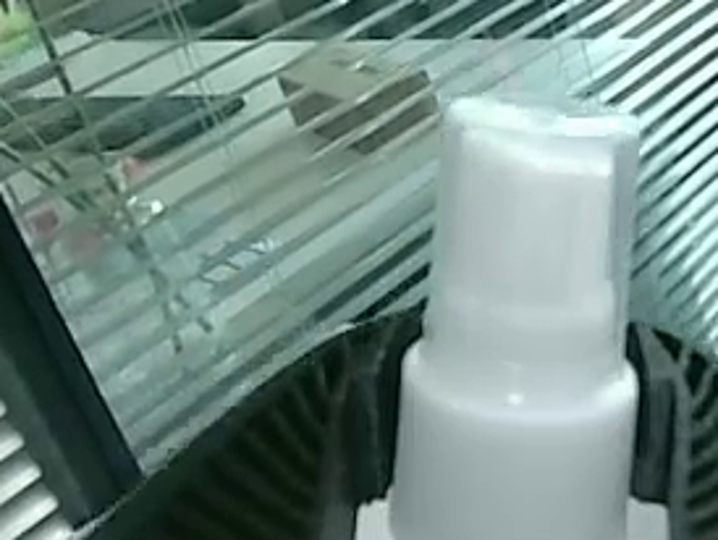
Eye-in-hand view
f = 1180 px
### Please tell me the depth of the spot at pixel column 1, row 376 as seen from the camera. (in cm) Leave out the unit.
70.6

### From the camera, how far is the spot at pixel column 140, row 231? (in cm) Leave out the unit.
76.9

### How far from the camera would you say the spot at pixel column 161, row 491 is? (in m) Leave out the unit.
0.105

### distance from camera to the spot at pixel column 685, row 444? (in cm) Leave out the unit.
10.8

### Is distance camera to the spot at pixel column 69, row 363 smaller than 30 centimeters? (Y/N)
N

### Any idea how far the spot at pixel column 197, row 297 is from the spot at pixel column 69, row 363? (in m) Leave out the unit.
0.112

